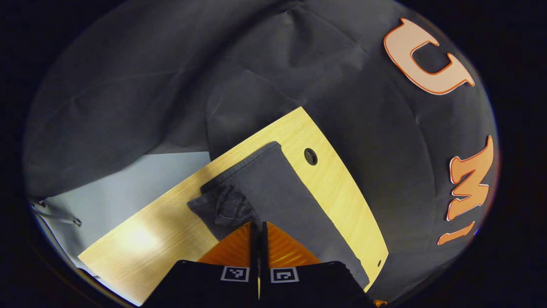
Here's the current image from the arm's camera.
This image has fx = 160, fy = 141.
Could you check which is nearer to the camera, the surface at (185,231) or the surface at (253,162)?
Checking the surface at (185,231) against the surface at (253,162), the one with less depth is the surface at (185,231).

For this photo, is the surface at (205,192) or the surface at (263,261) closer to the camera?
Comparing the surface at (205,192) with the surface at (263,261), the nearer to the camera is the surface at (263,261).

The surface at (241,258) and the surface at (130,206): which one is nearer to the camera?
Depth-wise, of the surface at (241,258) and the surface at (130,206), the nearer is the surface at (241,258).

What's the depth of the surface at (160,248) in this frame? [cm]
In camera coordinates, the surface at (160,248) has a depth of 16.0 cm.

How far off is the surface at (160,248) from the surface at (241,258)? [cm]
The Euclidean distance from the surface at (241,258) to the surface at (160,248) measures 19.8 cm.

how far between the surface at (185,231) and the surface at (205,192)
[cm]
Between the surface at (185,231) and the surface at (205,192), the distance is 8.5 cm.

